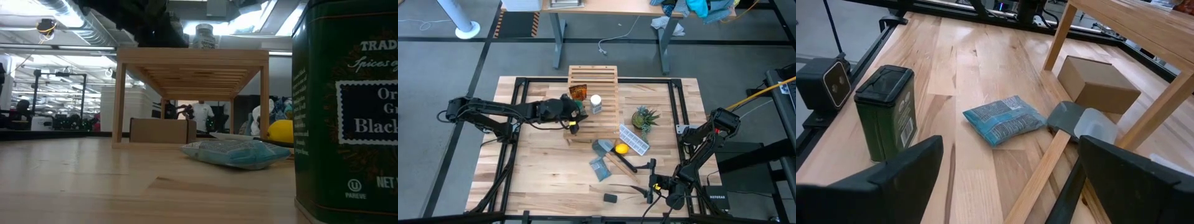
<question>Is the dark green tin at x=887, y=112 on the gripper's right or left side? Answer in JSON.</question>
<answer>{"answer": "left"}</answer>
<question>How much reach is still needed along the approach axis to get level with the dark green tin at x=887, y=112? Give it in millimetres. Answer in JSON.</question>
<answer>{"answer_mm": 58}</answer>
